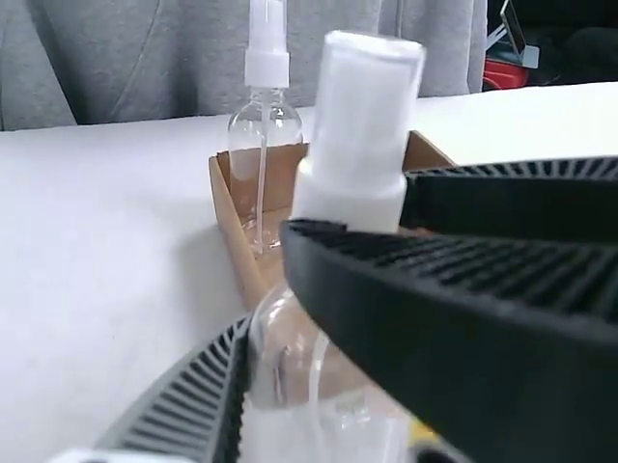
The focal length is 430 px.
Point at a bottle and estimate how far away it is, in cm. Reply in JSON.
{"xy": [266, 122], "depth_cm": 23.9}
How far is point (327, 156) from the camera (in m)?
0.083
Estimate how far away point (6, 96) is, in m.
0.429
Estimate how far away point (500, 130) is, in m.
0.469
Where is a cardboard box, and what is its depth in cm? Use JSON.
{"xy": [258, 274], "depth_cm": 21.6}
